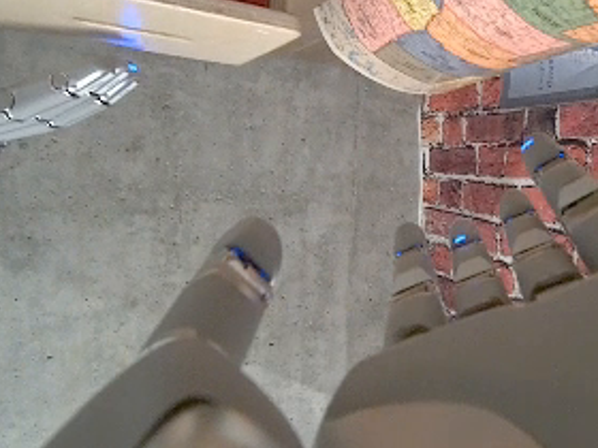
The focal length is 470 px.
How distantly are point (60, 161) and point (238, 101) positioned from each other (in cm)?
31.7

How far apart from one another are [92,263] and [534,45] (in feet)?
2.982

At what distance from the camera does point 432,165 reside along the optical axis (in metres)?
1.114

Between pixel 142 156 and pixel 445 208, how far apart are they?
62.6 cm

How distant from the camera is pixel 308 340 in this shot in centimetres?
115.1

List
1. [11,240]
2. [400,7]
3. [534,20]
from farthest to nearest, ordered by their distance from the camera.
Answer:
[11,240], [400,7], [534,20]

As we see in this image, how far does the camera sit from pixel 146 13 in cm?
27.7

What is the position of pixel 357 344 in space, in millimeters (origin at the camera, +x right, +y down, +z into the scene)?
(152, 272, 1185)

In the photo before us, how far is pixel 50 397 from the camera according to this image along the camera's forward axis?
1025 mm

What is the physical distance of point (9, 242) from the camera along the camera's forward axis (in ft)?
3.206

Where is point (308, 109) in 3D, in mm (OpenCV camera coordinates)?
(29, -236, 1085)

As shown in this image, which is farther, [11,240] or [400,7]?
[11,240]

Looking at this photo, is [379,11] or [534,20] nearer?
[534,20]

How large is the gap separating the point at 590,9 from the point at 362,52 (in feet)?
0.792

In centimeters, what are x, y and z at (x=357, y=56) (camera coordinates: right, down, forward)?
(5.7, -14.8, 44.8)

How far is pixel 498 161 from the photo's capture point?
0.873 meters

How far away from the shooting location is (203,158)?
3.439 feet

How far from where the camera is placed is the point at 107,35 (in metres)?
0.354

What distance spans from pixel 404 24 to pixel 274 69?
75.3 cm

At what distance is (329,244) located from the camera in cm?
113.3

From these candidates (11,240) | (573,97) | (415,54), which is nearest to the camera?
(415,54)

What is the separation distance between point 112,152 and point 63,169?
78 mm

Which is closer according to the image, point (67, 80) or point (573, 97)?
point (67, 80)
